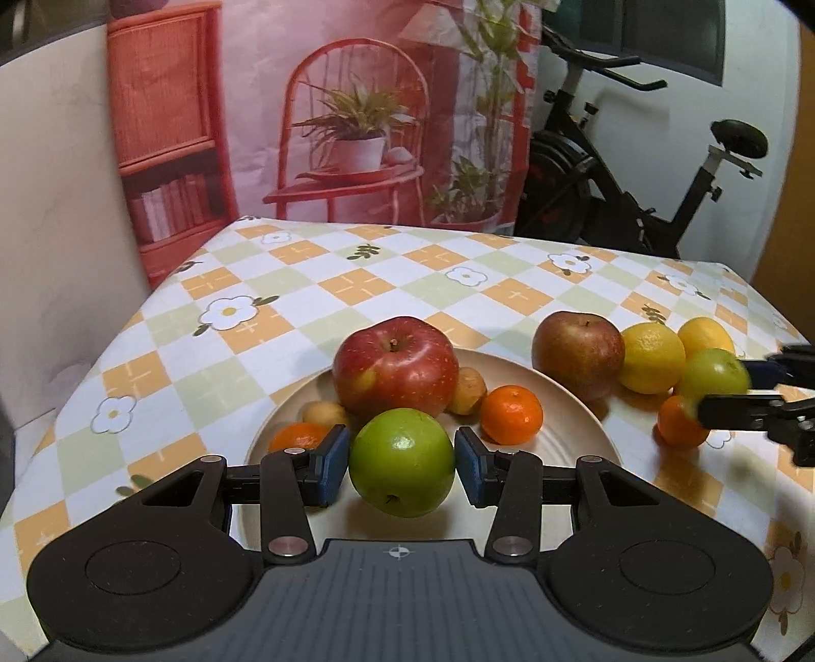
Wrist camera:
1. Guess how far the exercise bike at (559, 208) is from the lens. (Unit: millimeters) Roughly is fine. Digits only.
1276
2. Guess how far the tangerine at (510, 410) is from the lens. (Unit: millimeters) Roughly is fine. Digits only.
200
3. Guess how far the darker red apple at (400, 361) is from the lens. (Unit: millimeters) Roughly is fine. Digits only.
186
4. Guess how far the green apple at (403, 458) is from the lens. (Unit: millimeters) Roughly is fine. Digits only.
134
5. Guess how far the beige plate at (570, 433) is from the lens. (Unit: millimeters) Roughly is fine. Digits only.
204
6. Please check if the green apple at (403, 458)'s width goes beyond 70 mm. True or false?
False.
